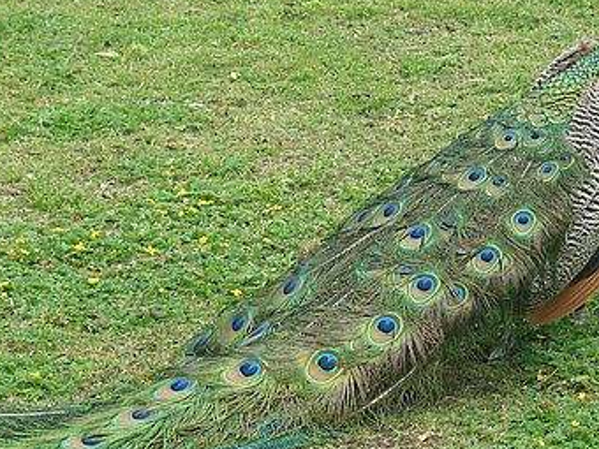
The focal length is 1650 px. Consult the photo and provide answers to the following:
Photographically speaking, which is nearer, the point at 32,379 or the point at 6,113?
the point at 32,379

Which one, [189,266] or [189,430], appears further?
[189,266]

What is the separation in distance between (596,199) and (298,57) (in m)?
2.94

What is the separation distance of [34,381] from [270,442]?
36.1 inches

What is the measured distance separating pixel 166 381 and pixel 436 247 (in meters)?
0.82

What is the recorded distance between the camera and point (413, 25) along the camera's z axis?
7.71m

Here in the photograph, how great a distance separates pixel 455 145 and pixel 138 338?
3.69 ft

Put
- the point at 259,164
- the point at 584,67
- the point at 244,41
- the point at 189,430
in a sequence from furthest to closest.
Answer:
the point at 244,41, the point at 259,164, the point at 584,67, the point at 189,430

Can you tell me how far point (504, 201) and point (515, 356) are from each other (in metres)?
0.52

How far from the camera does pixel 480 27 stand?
763 centimetres

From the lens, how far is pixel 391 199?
474 cm

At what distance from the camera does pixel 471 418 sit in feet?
14.7

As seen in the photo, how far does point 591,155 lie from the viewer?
4610 millimetres

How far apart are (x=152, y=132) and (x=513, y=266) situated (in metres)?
2.48

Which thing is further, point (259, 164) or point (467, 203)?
point (259, 164)

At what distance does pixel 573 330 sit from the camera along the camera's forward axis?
4960 millimetres

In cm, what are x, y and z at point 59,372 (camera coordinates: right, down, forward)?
(-69, 43, 486)

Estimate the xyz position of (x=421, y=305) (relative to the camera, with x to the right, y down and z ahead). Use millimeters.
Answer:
(324, 215, 4361)

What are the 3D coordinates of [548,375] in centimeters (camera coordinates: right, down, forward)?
(72, 44, 470)

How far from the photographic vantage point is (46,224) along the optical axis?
585 centimetres

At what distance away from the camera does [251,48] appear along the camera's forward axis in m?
7.49

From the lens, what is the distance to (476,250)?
446 cm

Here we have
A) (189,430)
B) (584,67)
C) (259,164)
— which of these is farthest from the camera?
(259,164)
